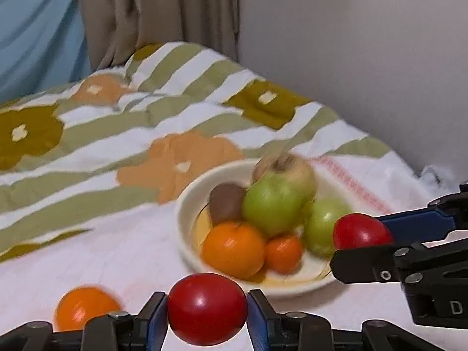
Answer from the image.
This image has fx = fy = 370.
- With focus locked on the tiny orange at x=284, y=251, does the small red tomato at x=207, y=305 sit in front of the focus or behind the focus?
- In front of the focus.
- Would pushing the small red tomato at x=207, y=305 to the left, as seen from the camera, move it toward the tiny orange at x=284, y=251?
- No.
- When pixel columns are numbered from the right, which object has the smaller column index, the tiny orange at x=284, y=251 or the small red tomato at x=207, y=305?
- The tiny orange.
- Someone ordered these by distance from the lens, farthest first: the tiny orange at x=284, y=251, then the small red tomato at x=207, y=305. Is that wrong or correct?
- Correct.
